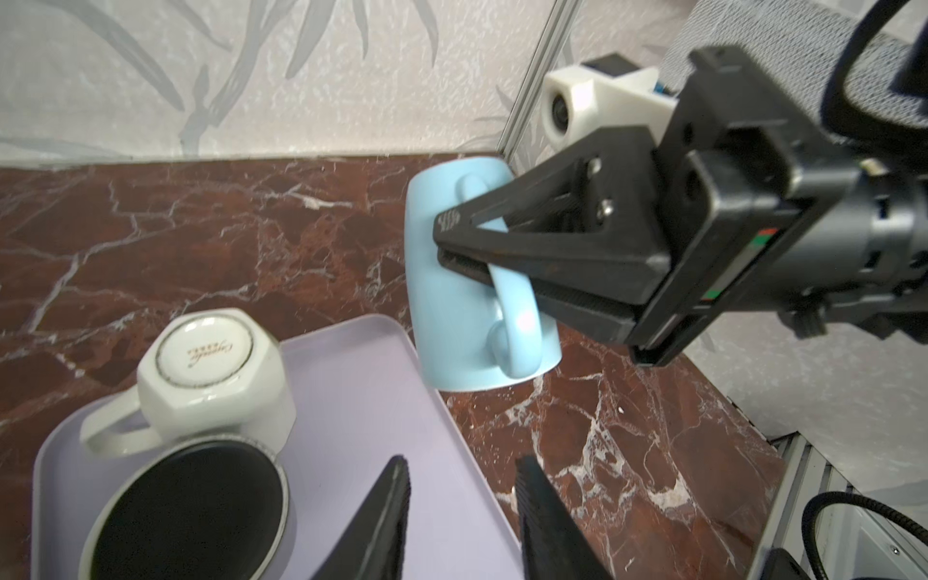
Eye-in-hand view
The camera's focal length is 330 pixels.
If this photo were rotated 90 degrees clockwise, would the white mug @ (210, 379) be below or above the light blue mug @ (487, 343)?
above

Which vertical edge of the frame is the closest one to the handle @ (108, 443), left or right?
left

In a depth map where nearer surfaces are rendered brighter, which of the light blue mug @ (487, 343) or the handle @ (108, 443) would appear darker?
the handle

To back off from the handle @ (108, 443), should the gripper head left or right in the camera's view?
right

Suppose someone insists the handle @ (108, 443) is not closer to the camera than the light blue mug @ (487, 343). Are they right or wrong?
right

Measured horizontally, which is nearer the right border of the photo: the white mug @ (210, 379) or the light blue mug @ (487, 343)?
the light blue mug

